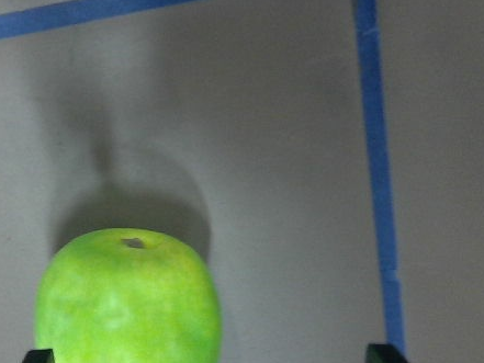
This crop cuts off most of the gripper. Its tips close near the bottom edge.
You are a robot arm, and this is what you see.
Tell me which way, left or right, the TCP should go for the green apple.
left
